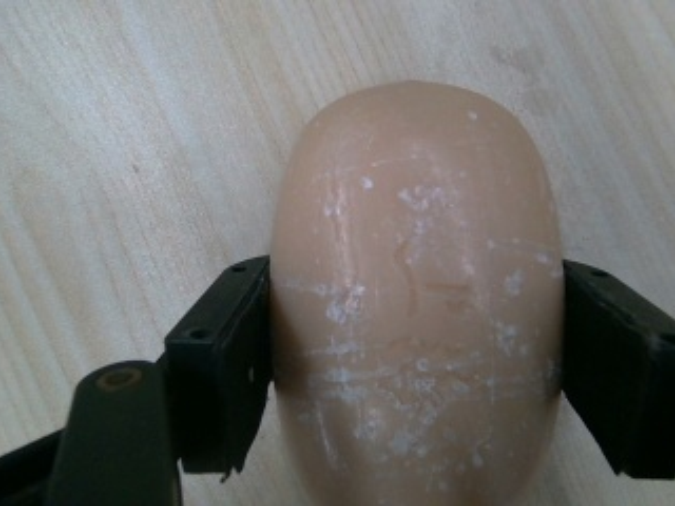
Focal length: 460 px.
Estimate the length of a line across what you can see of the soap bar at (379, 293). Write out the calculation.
Real size ≈ 4.9 cm
Edge pixels: (273, 295), (562, 291)
Size in pixels = √((562 - 273)² + (295 - 291)²) = 289 px
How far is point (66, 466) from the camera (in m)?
0.049
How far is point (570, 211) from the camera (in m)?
0.109
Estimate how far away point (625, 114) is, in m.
0.108
